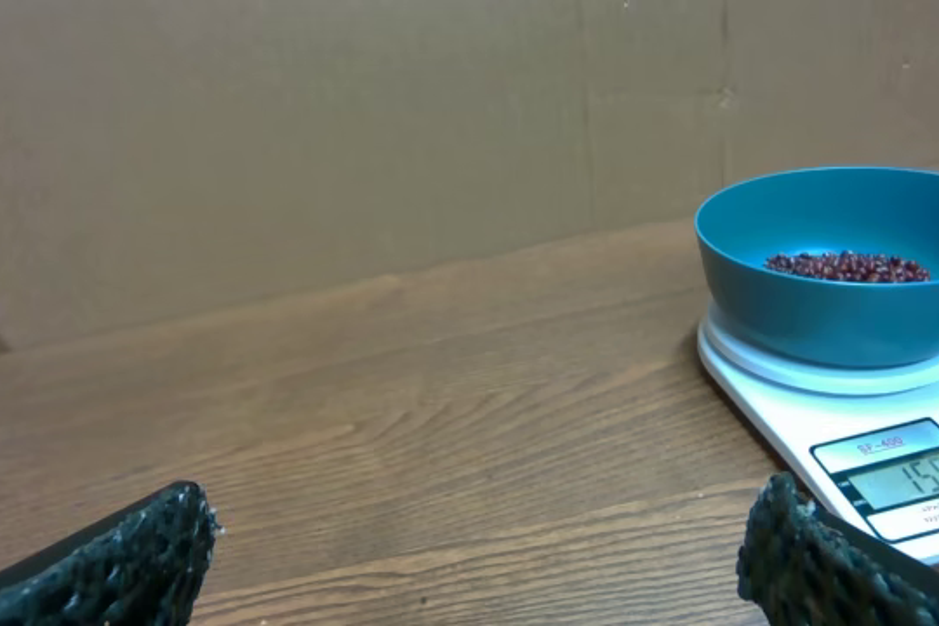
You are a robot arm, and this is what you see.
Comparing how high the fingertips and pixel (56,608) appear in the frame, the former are higher.
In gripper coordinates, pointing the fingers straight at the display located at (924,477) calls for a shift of 0.21 m to the right and 0.11 m down.
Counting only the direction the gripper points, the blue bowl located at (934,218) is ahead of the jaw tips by 0.27 m.
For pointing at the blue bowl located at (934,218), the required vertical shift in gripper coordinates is down.
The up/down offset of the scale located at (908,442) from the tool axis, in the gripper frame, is 0.11 m down.
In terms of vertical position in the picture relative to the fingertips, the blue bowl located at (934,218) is further up.
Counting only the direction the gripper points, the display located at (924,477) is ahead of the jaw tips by 0.13 m.
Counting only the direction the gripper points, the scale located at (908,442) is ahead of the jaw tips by 0.15 m.
